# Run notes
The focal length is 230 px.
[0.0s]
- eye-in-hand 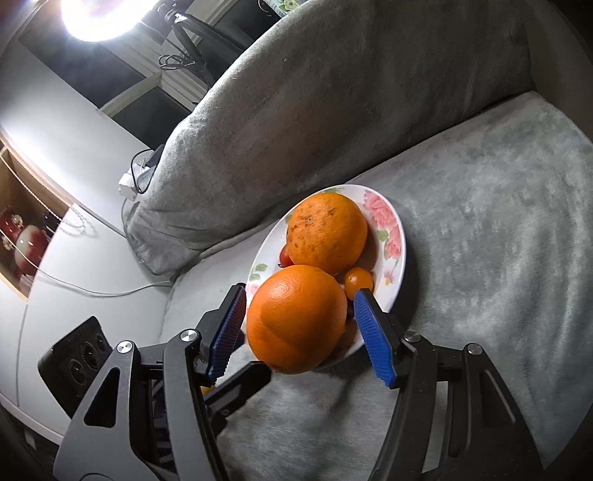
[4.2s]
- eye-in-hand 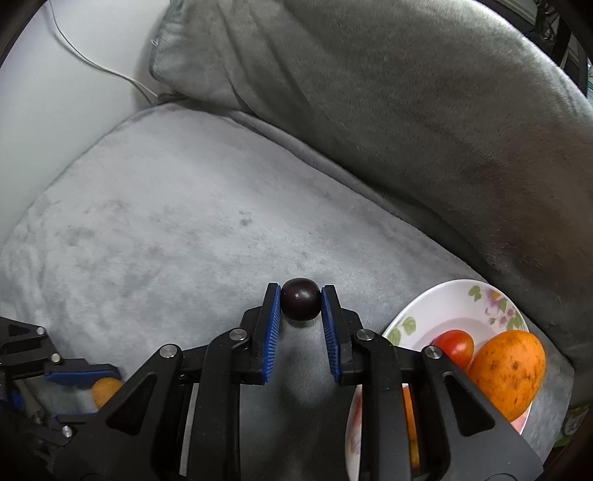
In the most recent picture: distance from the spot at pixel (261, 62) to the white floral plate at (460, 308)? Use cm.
about 26.9 cm

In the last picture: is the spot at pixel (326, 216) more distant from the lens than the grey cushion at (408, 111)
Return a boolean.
true

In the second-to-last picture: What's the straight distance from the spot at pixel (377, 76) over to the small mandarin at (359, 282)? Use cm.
about 18.8 cm

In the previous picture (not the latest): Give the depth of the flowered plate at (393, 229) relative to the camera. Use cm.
about 16.0 cm

